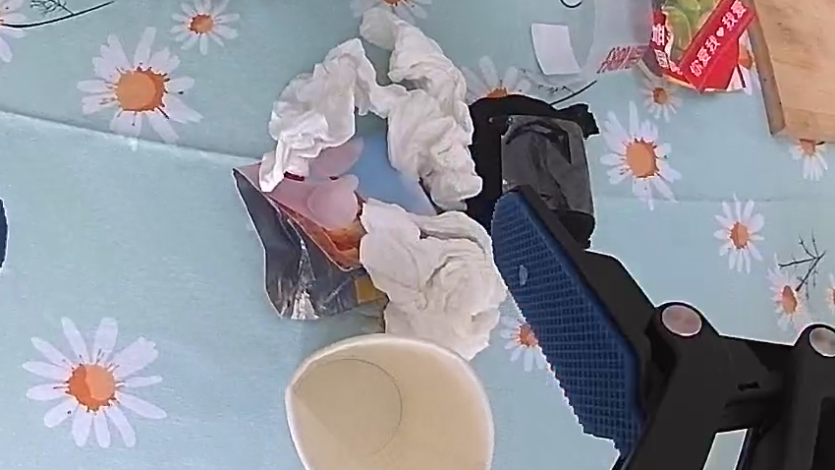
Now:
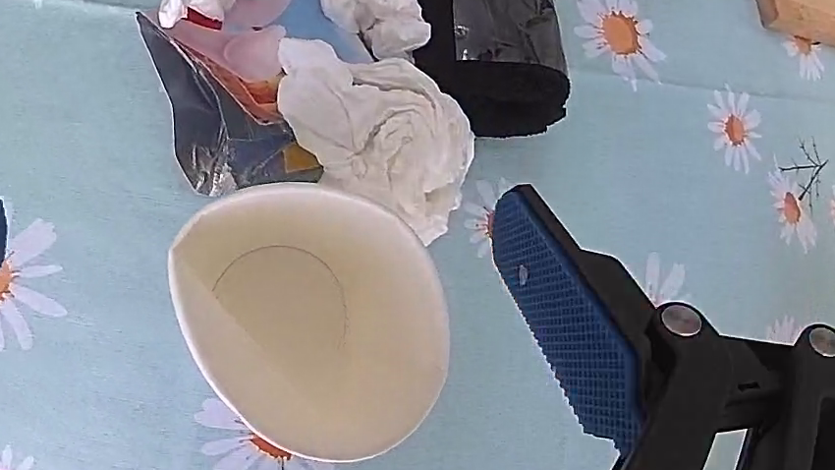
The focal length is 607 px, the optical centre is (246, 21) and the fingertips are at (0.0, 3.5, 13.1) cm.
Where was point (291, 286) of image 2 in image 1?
[358, 391]
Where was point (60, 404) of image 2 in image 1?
out of view
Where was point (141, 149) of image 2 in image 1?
[233, 281]
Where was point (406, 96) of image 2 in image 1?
[462, 244]
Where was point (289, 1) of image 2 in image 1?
[360, 151]
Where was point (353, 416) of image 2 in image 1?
out of view
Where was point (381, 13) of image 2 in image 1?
[441, 169]
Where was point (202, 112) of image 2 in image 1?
[286, 250]
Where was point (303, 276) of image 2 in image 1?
[367, 383]
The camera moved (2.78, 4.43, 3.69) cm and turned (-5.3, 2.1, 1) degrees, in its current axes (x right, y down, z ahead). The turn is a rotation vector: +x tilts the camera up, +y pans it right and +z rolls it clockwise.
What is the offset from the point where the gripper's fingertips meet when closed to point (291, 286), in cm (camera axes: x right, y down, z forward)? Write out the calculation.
Match in image 1: (358, 391)
Lens distortion: too large to triangulate
Depth: about 21.7 cm
Right of the camera: about 1.7 cm
Down from the camera: about 10.2 cm
From the fingertips = (right, down, depth) - fingertips = (1.7, 10.2, 21.7) - (0.0, 3.5, 13.1) = (1.7, 6.7, 8.6) cm
Would closing now pinch that exact spot? no
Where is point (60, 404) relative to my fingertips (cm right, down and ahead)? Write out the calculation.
Match in image 1: out of view, so can't triangulate
Depth: about 19.3 cm
Right of the camera: about -7.2 cm
Down from the camera: about 14.9 cm
From the fingertips = (right, down, depth) - fingertips = (-7.2, 14.9, 19.3) - (0.0, 3.5, 13.1) = (-7.2, 11.4, 6.2) cm
Would closing now pinch that exact spot? no
